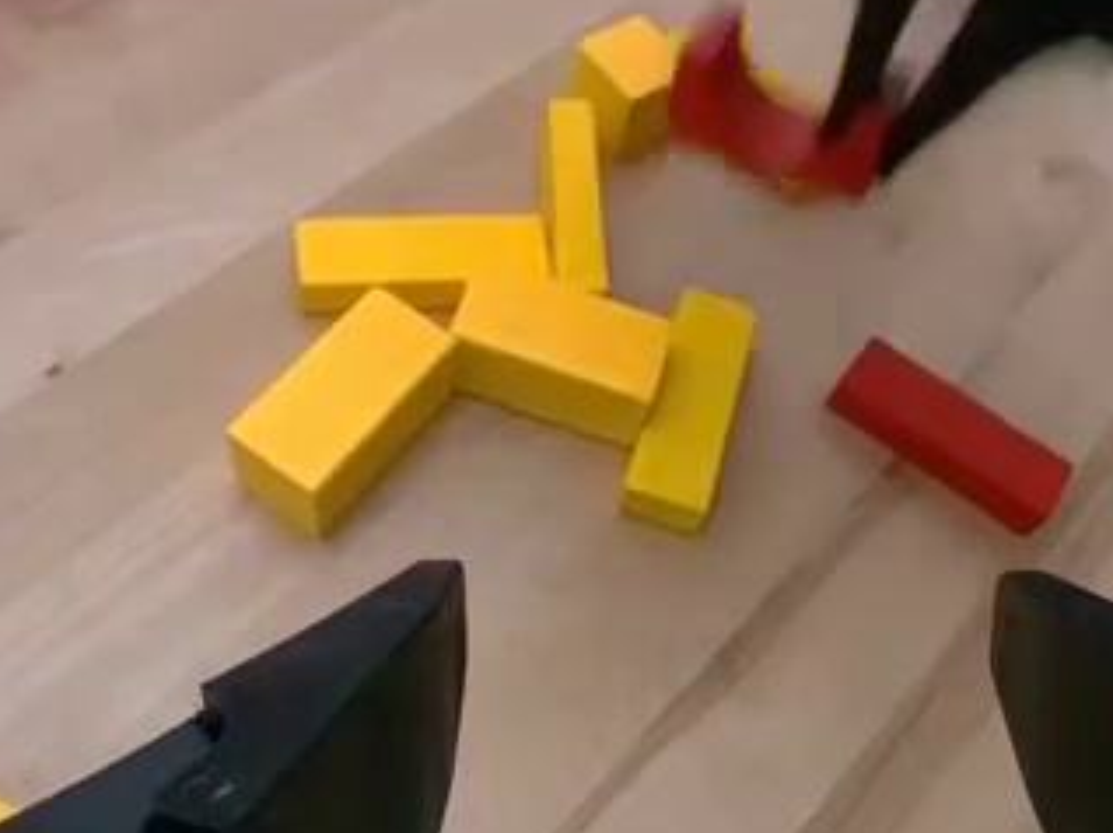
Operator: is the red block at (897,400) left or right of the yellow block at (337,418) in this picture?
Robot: right
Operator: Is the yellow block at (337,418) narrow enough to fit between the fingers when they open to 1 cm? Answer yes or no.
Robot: no
